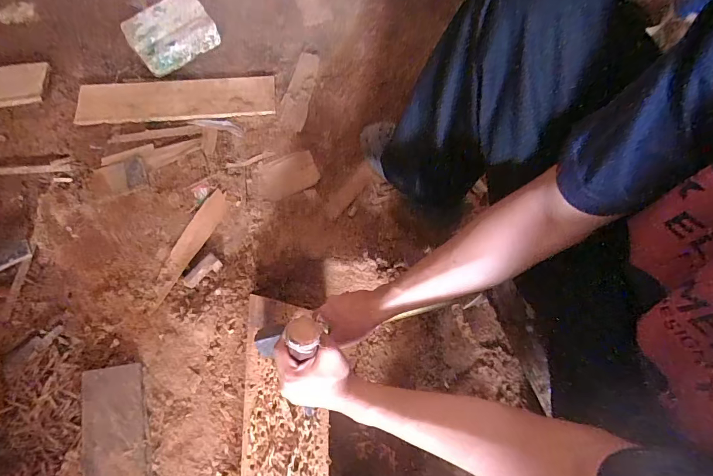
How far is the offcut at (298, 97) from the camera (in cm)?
83.7
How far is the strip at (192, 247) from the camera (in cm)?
70.5
